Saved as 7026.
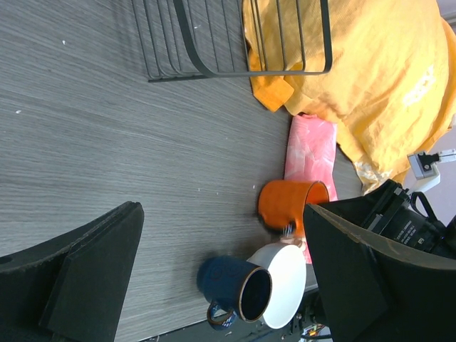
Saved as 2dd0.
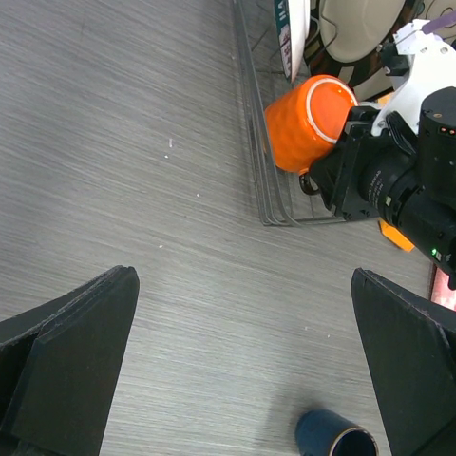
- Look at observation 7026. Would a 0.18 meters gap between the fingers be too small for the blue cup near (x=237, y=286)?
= no
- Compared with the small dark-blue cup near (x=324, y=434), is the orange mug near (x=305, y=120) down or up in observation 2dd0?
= up
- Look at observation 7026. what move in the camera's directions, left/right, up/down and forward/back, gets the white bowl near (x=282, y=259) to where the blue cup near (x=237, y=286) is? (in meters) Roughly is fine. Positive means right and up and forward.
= -0.07, 0.00, -0.08
